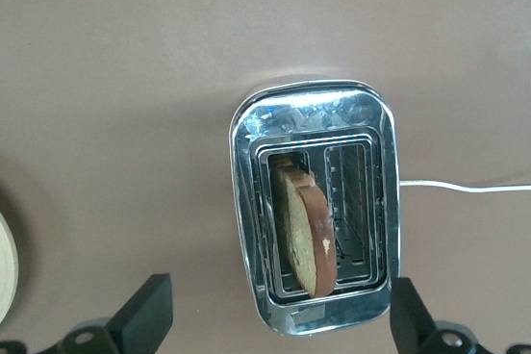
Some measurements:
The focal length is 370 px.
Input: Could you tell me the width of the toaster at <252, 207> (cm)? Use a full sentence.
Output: Measured across, the toaster at <252, 207> comes to 15.5 centimeters.
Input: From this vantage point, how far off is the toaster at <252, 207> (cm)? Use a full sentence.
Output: The toaster at <252, 207> is at a depth of 34.0 centimeters.
